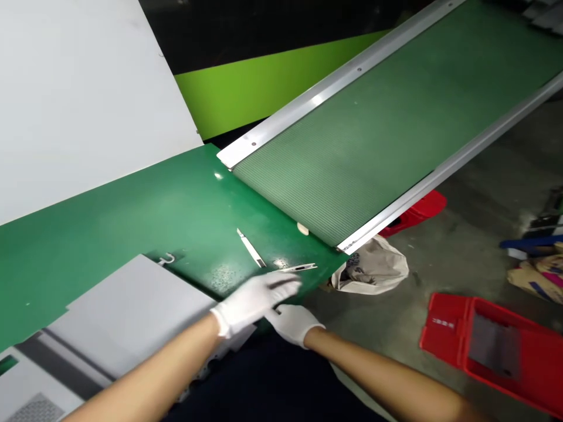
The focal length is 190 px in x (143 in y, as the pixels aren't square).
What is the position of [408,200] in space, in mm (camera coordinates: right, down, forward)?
(329, -35, 463)

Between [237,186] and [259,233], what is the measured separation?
0.23 meters

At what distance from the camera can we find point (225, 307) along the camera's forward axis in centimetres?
27.1

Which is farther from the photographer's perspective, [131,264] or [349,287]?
[349,287]

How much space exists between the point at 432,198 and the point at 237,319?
131.6 cm

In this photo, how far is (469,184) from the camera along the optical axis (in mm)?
1792

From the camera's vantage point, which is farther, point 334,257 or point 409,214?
point 409,214

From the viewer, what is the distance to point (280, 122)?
52.1 cm

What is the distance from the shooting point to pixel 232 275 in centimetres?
50.8

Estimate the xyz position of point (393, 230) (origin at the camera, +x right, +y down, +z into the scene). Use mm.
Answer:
(799, 184, 1276)

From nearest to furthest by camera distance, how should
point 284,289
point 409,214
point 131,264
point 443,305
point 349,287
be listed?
point 284,289 < point 131,264 < point 349,287 < point 409,214 < point 443,305

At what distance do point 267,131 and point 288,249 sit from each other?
17.80 inches

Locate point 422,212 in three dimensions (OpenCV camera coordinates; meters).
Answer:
(0.828, 0.008, 1.040)

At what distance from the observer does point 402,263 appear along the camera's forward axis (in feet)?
2.59

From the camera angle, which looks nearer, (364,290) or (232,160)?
(232,160)

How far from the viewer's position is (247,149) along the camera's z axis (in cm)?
53.3

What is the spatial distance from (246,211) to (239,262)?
20.7 cm

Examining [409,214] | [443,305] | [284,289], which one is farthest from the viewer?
[443,305]

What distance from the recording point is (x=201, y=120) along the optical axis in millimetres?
621

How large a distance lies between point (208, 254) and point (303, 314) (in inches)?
12.46

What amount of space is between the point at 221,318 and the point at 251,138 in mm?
532

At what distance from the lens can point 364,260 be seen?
105.7 centimetres

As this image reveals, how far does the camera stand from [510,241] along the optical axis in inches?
67.88
